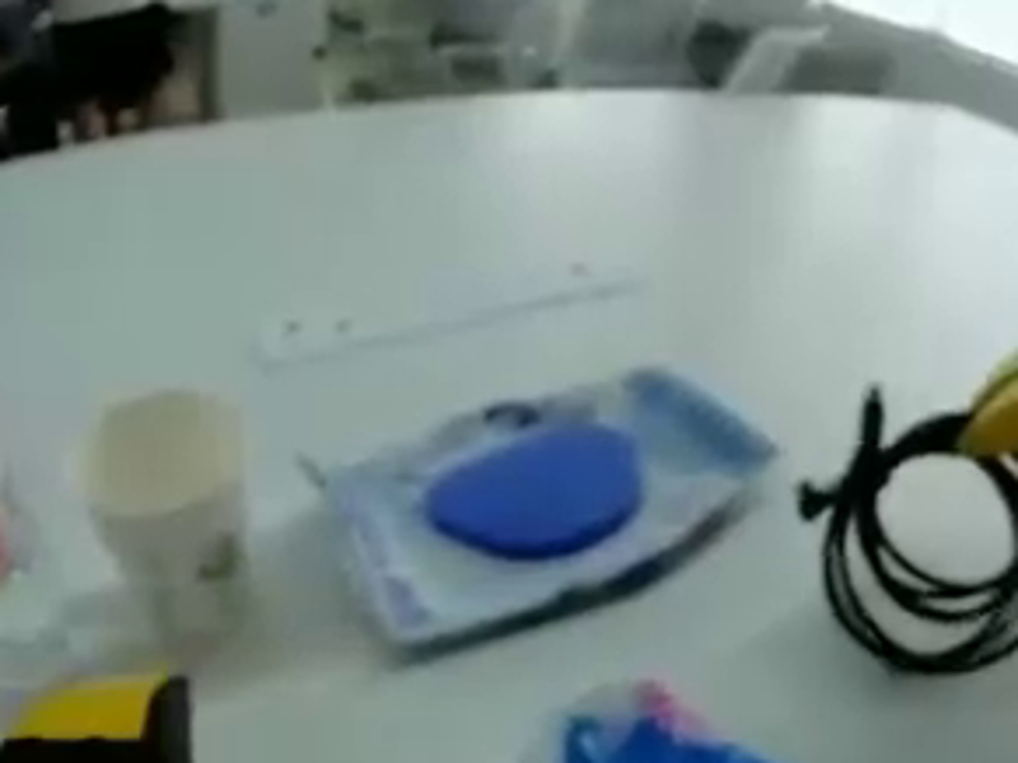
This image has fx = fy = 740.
(1) Assuming x increases rightward, does the paper cup have a larger x-coordinate than the image's centre pixel?
Solution: no
(2) For a time-of-flight sensor at the lens, would the paper cup or the thin pale strip return its echo earlier? Answer the paper cup or the thin pale strip.
Solution: the paper cup
(3) A bar sliding in from the right side of the image would reach which one last, the blue lid or the paper cup?
Solution: the paper cup
(4) With one ping from a sonar on the camera, would it pick up the echo off the paper cup after the one off the blue lid?
Solution: no
(5) Would the thin pale strip lead if the thin pale strip and the blue lid got reeled in toward the camera together?
Solution: no
